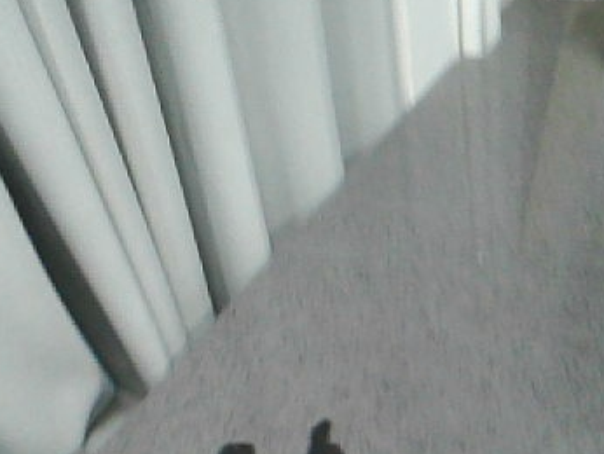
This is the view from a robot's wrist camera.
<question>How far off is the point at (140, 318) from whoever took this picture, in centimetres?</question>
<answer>49.8 cm or so.</answer>
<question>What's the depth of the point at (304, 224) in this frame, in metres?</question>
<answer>The depth is 0.625 m.</answer>
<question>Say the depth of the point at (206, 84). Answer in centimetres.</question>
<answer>Approximately 52.7 cm.</answer>
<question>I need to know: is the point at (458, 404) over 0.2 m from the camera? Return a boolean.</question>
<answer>True</answer>
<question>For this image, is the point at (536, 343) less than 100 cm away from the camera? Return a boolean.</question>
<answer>True</answer>
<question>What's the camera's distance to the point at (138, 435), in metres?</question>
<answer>Depth: 0.464 m.</answer>
